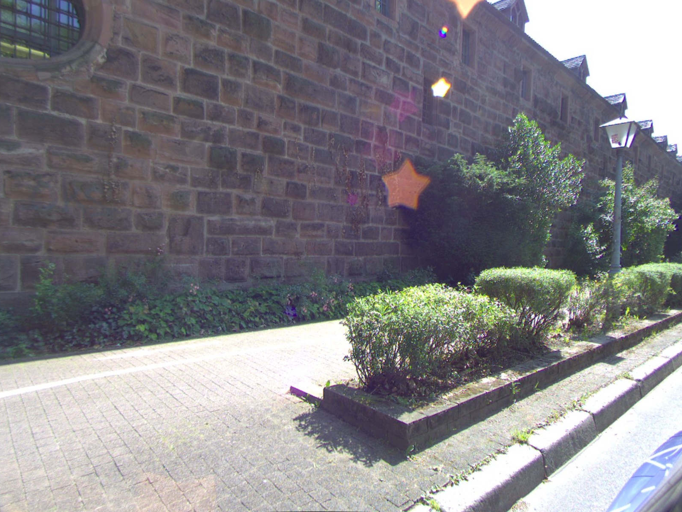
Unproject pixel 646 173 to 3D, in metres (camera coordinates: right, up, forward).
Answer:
(20.24, 5.29, 29.15)

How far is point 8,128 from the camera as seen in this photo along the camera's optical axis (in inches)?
214

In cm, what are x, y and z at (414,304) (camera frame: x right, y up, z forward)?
(157, -98, 918)

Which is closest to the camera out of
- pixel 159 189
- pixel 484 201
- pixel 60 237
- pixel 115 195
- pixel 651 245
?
pixel 60 237

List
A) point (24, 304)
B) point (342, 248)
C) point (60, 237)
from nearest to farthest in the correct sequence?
point (24, 304), point (60, 237), point (342, 248)

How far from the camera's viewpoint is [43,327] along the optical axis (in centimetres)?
507

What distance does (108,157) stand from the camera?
6301mm

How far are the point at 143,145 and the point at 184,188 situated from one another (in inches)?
36.7

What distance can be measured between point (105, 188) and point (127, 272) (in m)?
1.27

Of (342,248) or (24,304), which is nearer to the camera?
(24,304)

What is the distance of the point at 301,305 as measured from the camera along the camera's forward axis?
7.19 metres

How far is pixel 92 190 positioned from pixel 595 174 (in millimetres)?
23150

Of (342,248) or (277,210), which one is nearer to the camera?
(277,210)

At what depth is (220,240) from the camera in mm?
7665

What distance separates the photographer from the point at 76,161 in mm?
5985

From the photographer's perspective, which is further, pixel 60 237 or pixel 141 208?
pixel 141 208

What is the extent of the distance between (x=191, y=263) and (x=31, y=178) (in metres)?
2.63

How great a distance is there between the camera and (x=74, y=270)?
603 centimetres

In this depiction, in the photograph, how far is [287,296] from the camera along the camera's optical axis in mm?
7080

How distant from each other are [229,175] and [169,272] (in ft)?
6.66

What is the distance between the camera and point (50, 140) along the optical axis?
578cm

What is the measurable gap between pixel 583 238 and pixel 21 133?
18.2 meters

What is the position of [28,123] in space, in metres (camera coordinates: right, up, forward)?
(-4.30, 1.75, 5.58)
